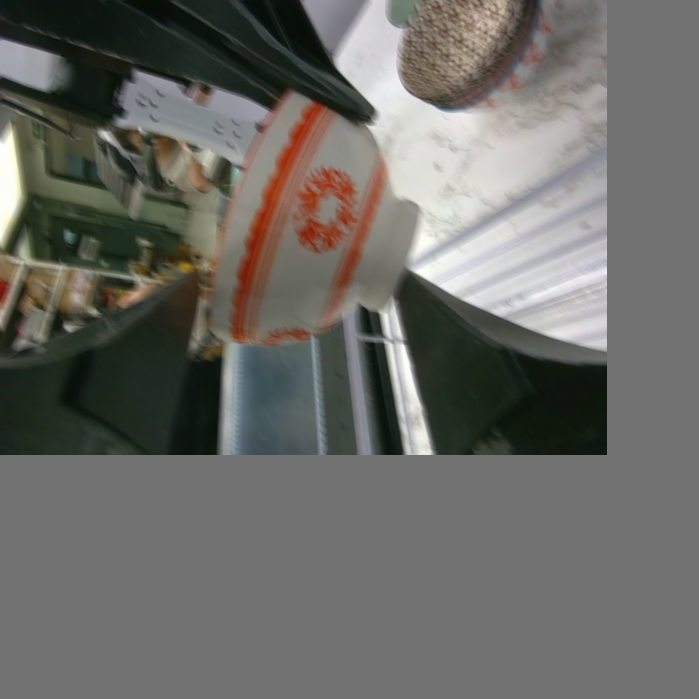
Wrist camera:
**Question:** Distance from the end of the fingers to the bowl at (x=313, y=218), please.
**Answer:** Something like 4.2 centimeters.

